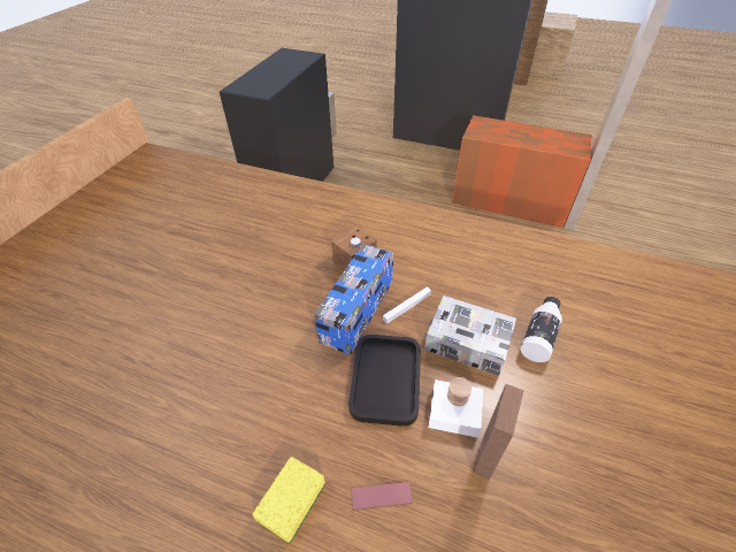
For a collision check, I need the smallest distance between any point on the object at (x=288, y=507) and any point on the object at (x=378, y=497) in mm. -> ~39 mm
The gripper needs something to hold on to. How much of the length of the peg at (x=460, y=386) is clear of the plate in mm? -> ~30 mm
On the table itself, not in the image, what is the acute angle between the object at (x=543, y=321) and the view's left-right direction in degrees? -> ~61°
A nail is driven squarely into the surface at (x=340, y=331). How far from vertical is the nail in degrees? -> ~90°
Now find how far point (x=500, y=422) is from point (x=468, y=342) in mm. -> ~223 mm
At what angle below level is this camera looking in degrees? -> ~46°
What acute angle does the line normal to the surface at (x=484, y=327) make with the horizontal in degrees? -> ~90°
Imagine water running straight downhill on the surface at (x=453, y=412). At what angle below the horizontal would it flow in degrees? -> ~1°
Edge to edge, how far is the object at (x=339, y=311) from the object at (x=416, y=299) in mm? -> ~21 mm
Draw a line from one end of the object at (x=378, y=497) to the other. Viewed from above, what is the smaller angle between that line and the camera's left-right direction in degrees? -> ~6°
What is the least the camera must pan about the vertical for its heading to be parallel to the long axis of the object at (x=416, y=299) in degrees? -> ~52°
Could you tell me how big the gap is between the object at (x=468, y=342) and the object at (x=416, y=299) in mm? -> ~44 mm
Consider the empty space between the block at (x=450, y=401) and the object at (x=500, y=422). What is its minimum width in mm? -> ~8 mm
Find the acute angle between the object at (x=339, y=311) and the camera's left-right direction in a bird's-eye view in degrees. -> ~65°
